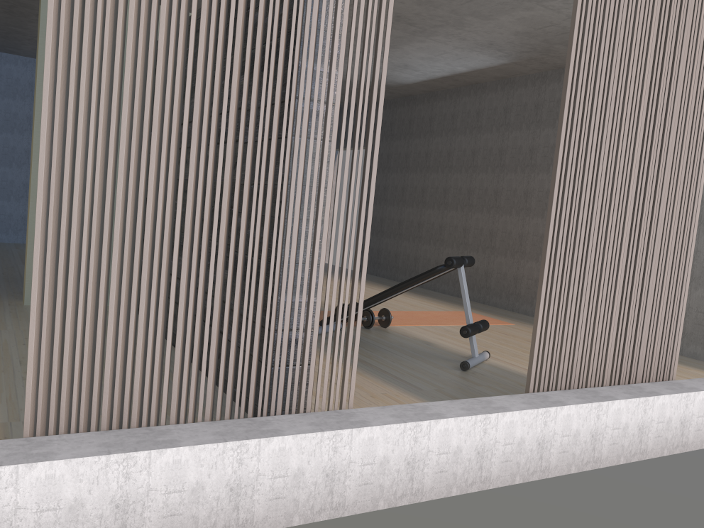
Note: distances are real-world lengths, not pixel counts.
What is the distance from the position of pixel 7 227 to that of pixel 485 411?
9.09 metres

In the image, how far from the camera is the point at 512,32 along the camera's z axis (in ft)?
19.0

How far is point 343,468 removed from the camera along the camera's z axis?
2132 mm

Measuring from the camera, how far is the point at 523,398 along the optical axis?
2.71 metres

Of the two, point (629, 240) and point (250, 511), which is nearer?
point (250, 511)

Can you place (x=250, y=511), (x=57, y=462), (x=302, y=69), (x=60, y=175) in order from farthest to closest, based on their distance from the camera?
(x=302, y=69) > (x=250, y=511) > (x=60, y=175) > (x=57, y=462)

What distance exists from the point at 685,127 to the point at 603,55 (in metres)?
0.70

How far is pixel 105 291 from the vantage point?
189 cm

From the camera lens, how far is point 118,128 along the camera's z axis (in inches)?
73.7

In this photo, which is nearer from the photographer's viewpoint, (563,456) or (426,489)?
(426,489)

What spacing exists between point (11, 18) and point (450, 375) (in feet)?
21.2

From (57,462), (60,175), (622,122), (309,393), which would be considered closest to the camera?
(57,462)

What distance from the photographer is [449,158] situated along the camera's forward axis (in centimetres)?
849

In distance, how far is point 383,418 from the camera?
2.27 meters

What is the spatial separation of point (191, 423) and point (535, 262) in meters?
5.72

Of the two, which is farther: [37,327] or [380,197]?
[380,197]

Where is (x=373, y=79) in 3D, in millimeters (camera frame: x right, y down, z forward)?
(78, -667, 2270)

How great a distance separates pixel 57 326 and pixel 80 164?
0.47m

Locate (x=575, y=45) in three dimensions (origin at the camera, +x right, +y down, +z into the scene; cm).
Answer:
(97, -95, 272)

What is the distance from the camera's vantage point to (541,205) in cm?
706

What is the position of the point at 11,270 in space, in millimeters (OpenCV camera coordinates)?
(-3624, 72, 6709)

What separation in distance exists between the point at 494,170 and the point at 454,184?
0.76 metres

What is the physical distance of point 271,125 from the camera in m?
2.85
